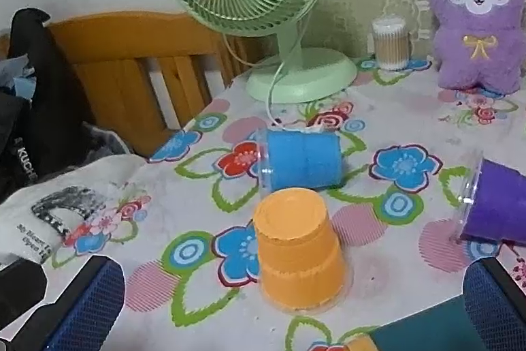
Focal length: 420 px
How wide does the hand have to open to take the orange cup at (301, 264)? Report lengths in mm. My estimate is 59 millimetres.
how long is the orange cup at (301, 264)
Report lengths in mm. Approximately 92 millimetres.
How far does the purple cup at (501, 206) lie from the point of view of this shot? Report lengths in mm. About 293 millimetres.
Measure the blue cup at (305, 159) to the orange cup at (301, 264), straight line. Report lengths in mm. Best guess: 133 millimetres.
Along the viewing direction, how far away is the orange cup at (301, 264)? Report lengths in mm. Around 282 millimetres.
